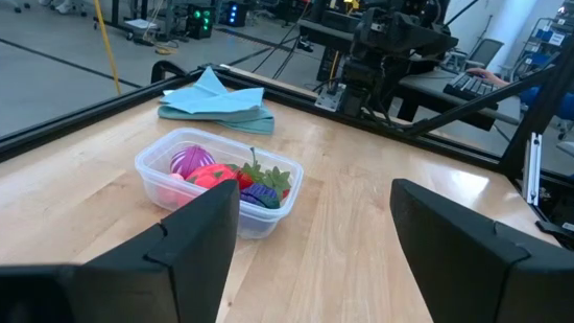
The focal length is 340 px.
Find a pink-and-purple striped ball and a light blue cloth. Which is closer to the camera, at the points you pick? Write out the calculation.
Pink-and-purple striped ball: pixel (193, 157), depth ~ 40.3 cm
Light blue cloth: pixel (199, 102), depth ~ 61.9 cm
Compare the depths: 40.3 < 61.9
Answer: pink-and-purple striped ball
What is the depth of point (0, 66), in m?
2.584
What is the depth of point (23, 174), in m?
0.367
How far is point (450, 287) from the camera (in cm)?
7.6
